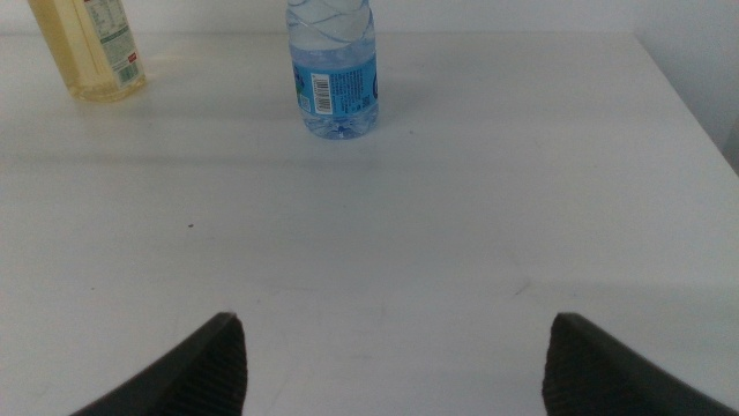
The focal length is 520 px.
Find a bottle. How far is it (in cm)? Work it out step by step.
Location: (329, 23)
Edge pixels: (293, 70), (375, 66)
Size in the image = sqrt((375 - 293)^2 + (70 - 66)^2) = 82 px
Physical size: about 6.2 cm
Depth = focal length * physical size / size in the image = 520 * 6.2 / 82 = 39.3 cm
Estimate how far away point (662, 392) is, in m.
0.081
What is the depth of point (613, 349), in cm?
9.6
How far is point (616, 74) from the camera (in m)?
0.486
